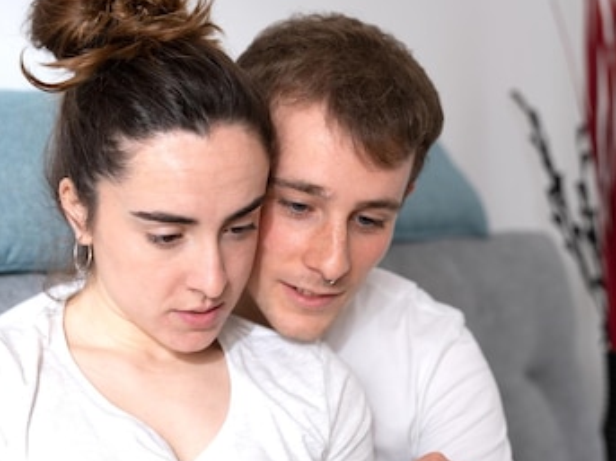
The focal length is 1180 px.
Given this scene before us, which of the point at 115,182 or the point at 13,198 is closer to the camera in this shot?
the point at 115,182

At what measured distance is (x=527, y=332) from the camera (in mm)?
2364

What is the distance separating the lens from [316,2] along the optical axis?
252cm

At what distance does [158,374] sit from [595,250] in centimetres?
212

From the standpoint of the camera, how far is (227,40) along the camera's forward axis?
228cm

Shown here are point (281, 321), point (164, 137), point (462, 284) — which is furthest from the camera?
point (462, 284)

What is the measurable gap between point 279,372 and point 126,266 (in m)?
0.24

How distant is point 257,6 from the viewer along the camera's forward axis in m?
2.37

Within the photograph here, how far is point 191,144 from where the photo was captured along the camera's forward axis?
113cm

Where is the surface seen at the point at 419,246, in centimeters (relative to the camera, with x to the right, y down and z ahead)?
(21, 3, 222)

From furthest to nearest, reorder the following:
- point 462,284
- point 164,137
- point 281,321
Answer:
point 462,284 → point 281,321 → point 164,137

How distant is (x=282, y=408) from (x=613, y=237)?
6.41 feet

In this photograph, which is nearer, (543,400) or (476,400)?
(476,400)

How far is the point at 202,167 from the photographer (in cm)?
113

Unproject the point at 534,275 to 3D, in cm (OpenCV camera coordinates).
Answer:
(48, 10, 252)

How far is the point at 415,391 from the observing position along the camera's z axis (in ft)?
5.11

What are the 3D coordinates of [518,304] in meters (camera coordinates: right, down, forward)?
(0.42, 0.15, 2.38)

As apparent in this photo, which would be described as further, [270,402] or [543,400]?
[543,400]

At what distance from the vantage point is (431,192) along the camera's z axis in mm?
2331

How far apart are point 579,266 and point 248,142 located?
2448 millimetres

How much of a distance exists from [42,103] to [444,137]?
1.46 meters

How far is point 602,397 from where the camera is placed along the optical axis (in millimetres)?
3570

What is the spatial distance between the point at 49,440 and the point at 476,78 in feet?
7.03
